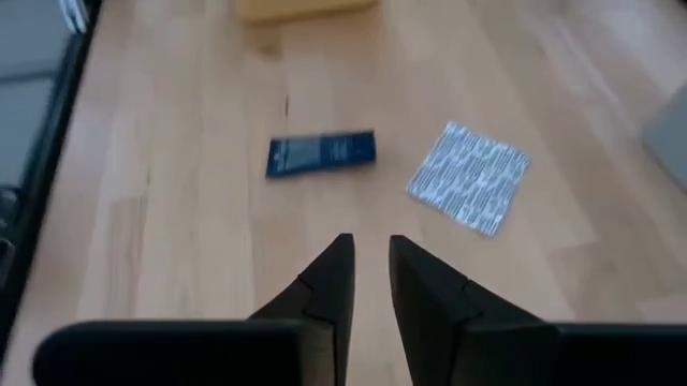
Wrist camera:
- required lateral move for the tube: Left
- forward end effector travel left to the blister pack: 202 mm
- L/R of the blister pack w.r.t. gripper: Right
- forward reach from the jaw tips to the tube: 209 mm
